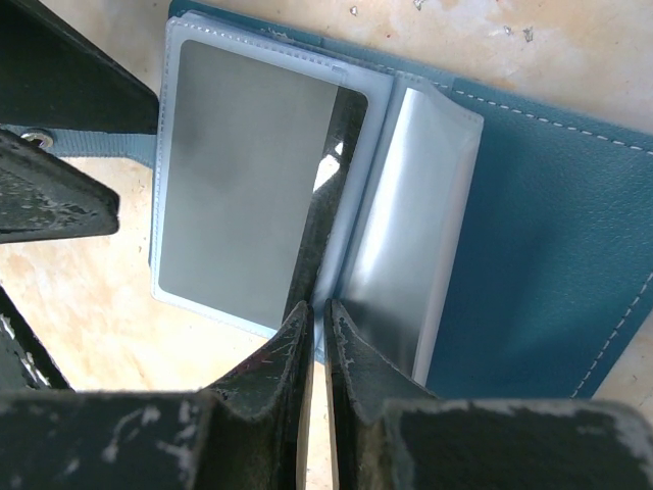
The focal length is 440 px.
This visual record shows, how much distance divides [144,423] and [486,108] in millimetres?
106

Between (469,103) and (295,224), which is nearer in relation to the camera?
(469,103)

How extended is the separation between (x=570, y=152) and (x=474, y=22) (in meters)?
0.040

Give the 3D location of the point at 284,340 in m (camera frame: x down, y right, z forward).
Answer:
(0.023, -0.010, 0.105)

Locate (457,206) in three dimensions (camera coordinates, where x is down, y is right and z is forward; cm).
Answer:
(-0.9, 3.1, 10.3)

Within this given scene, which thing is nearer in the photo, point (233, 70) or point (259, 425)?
point (259, 425)

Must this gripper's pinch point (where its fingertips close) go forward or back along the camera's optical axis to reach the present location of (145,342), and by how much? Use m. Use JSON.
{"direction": "forward", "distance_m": 0.059}

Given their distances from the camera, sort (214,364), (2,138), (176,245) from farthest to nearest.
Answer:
(214,364) → (176,245) → (2,138)

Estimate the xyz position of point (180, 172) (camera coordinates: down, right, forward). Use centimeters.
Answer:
(-2.3, -4.6, 14.0)

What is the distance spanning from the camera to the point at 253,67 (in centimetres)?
12.1

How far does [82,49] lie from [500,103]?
11.4cm

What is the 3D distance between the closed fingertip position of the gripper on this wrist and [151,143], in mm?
90

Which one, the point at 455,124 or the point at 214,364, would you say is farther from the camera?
the point at 214,364

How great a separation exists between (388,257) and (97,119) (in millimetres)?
100

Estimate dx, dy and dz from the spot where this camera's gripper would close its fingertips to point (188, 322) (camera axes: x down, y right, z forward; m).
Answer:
(0.012, -0.057, 0.042)

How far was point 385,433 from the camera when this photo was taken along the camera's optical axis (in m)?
0.032

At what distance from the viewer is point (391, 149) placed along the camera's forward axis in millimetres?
119

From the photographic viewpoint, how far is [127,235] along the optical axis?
7.59 inches

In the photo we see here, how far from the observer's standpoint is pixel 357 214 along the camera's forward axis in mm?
128

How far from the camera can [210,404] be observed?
0.109 feet

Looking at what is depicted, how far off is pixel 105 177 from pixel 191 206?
70 millimetres

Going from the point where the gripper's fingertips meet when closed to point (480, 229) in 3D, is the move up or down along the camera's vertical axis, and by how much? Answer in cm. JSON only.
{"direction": "up", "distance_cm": 2.6}

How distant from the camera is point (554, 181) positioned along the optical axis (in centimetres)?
10.8

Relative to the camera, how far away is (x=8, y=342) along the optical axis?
0.891 ft

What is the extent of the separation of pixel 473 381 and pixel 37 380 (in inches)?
10.22

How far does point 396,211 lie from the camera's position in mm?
120

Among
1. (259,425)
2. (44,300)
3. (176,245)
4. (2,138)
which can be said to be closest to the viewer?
(259,425)
